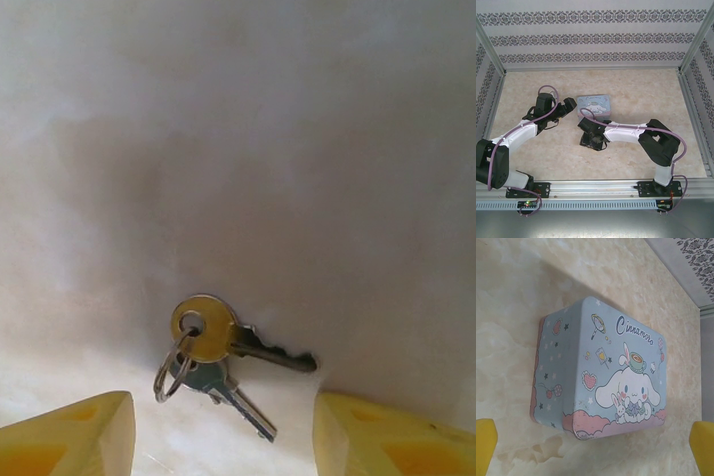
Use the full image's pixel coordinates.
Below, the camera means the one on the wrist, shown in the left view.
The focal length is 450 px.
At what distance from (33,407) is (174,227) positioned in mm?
76

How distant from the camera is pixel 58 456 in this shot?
2.66 inches

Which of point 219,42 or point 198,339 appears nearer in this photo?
point 219,42

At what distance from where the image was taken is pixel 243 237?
0.273 feet

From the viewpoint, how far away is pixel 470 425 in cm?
8.2

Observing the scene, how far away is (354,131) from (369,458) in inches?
1.92

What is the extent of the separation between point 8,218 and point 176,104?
0.166 feet

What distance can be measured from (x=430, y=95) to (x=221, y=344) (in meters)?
0.058

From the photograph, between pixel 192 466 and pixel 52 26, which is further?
pixel 192 466

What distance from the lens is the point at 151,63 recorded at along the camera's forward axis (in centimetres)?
7.7

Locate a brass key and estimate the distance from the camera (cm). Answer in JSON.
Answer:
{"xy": [204, 327], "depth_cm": 9.2}

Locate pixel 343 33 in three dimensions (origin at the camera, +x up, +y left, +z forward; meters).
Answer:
(0.030, -0.015, 0.066)

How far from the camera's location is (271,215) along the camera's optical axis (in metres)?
0.080

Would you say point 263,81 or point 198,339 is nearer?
point 263,81

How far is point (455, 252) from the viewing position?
7.2 cm

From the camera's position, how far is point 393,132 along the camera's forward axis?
6.9cm

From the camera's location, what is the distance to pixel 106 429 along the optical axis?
74mm

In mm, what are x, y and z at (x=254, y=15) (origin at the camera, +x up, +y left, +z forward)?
(34, -3, 69)
